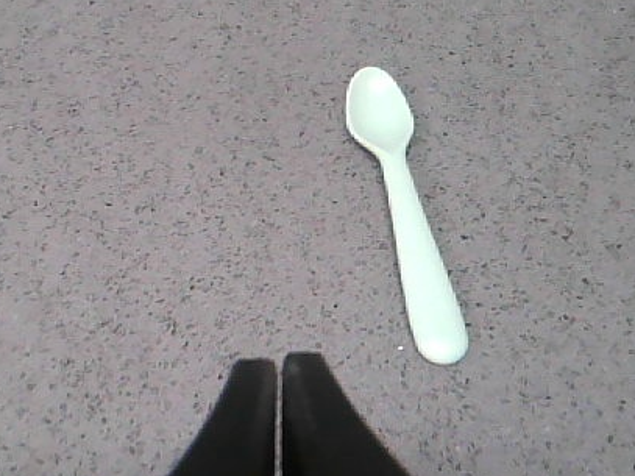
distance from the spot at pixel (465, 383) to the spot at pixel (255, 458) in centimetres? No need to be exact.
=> 25
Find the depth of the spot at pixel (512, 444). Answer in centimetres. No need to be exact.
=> 31
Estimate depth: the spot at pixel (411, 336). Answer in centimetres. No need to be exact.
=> 33
